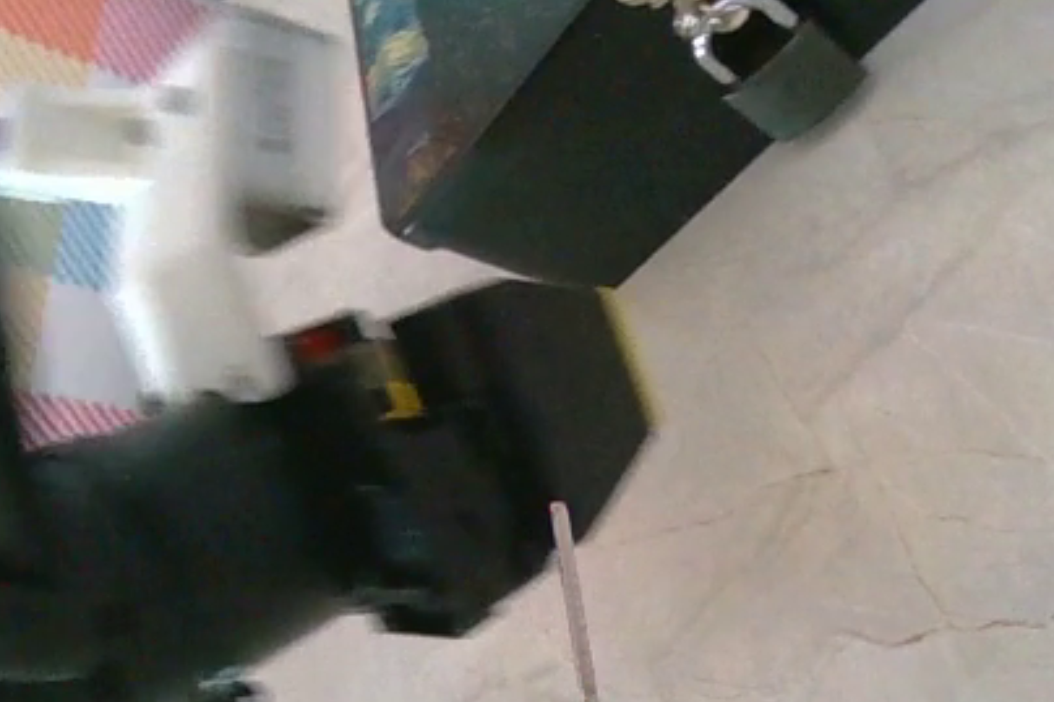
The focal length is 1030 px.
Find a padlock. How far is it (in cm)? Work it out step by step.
Location: (804, 82)
Edges: (731, 102), (809, 18)
Size in pixels = sqrt((809 - 731)^2 + (102 - 18)^2) = 115 px
Actual size ≈ 3.0 cm
Distance = focal length * actual size / size in pixels = 1030 * 3.0 / 115 = 26.9 cm
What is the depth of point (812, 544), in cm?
28.7
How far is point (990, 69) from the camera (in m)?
0.268
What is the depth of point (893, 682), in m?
0.260
